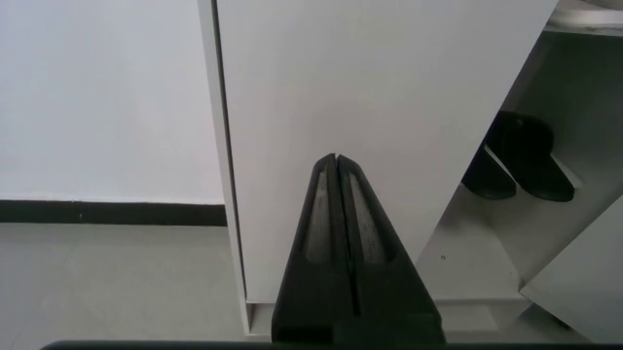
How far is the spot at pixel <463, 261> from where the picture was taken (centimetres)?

66.1 centimetres.

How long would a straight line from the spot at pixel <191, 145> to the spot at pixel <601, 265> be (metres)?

0.765 metres.

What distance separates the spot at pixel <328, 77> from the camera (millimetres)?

278 millimetres.

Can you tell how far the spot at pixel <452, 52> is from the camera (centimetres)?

27.2 centimetres.

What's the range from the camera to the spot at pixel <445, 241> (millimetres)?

693 millimetres.

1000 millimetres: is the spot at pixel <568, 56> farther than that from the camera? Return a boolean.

False

